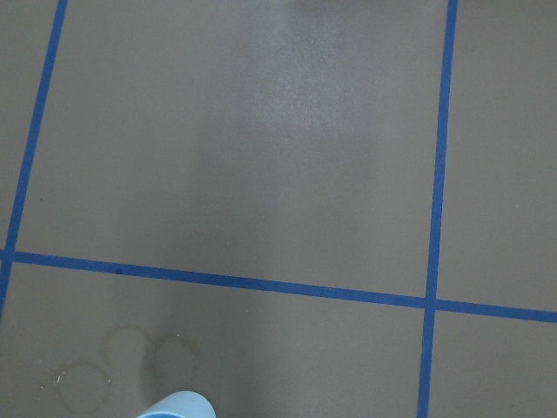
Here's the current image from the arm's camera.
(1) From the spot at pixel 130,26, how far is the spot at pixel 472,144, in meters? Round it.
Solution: 0.36 m
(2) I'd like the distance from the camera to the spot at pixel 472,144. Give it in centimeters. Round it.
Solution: 40 cm
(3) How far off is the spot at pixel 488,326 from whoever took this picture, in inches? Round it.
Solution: 15 in
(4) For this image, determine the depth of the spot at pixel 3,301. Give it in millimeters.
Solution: 372 mm
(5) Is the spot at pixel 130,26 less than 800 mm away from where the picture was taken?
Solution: yes
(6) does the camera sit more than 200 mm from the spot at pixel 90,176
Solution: yes
